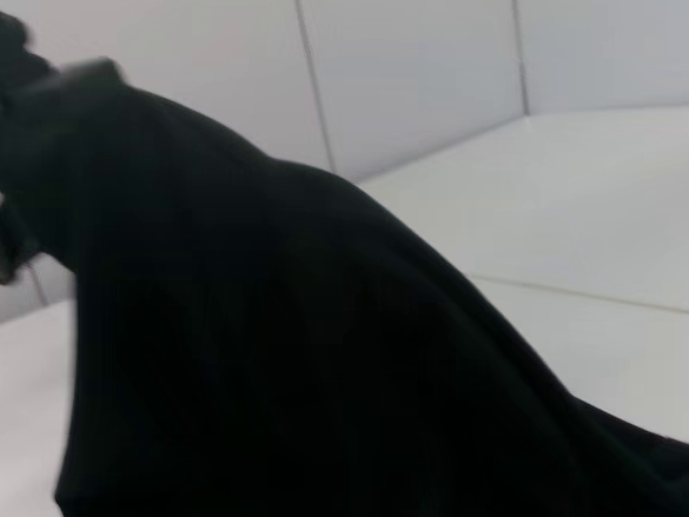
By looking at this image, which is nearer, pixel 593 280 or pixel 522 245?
pixel 593 280

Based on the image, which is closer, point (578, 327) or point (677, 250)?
point (578, 327)

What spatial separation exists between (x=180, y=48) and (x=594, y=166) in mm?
484

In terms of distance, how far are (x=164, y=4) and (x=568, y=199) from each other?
481mm

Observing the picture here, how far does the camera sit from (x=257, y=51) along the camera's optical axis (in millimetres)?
868

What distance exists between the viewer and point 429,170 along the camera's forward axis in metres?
0.966

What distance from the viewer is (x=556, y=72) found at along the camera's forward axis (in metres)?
1.099

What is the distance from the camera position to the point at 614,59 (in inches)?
40.60

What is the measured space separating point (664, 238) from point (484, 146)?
0.505 metres

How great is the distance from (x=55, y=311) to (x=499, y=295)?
43.4 centimetres

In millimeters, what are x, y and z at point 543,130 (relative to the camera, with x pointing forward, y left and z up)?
(1058, -294, 190)

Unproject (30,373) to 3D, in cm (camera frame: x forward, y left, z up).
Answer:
(55.9, 24.3, -9.0)

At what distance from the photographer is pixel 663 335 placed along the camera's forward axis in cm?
41.2

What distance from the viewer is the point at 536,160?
0.888 m

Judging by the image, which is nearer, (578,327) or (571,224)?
(578,327)

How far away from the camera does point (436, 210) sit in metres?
0.766

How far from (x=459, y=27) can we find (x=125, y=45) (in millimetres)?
494

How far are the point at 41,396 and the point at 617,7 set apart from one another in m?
0.889

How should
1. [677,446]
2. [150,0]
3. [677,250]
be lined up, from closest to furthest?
[677,446]
[677,250]
[150,0]

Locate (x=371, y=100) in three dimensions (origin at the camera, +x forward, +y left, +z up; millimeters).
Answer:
(977, -37, 215)

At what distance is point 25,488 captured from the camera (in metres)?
0.396

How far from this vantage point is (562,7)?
1.055m

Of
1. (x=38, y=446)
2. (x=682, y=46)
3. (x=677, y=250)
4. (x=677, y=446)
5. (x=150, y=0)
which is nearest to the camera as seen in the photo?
(x=677, y=446)
